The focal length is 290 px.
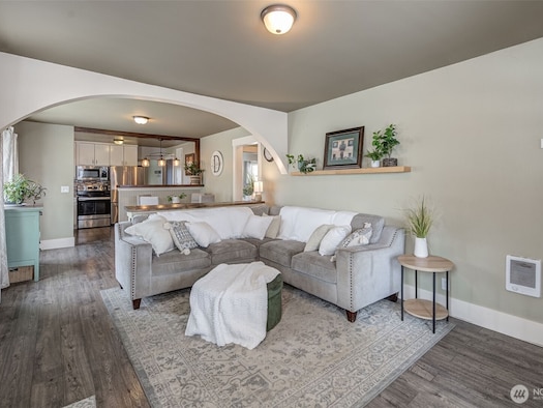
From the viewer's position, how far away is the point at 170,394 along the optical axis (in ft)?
5.76

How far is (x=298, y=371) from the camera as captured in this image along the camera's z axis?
78.0 inches

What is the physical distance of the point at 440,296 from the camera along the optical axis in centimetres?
300

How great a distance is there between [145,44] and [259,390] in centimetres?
272

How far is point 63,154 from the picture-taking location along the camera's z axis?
222 inches

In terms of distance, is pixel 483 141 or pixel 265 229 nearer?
pixel 483 141

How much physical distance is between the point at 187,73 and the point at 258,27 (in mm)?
1175

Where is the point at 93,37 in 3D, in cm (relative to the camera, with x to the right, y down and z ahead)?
(-141, -131, 227)

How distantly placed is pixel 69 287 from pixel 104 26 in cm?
300

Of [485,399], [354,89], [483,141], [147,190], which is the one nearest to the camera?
[485,399]

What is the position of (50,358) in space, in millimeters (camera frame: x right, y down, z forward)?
(-1624, 1134, 2099)

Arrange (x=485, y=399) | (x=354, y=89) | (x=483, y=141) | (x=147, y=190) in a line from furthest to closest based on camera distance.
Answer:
(x=147, y=190), (x=354, y=89), (x=483, y=141), (x=485, y=399)

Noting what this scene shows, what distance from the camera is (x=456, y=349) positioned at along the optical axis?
90.8 inches

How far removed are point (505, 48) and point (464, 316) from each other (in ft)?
7.96

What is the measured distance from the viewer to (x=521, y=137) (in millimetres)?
2447

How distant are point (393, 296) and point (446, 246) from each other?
0.78 metres

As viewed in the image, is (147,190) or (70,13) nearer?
(70,13)

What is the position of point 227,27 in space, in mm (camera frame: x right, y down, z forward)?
(-325, -1286, 2103)

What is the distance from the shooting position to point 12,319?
267 centimetres

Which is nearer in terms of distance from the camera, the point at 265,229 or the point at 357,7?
the point at 357,7

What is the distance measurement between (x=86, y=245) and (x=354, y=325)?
5.45 metres

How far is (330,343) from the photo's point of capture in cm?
234

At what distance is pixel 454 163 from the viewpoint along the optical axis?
2.84 meters
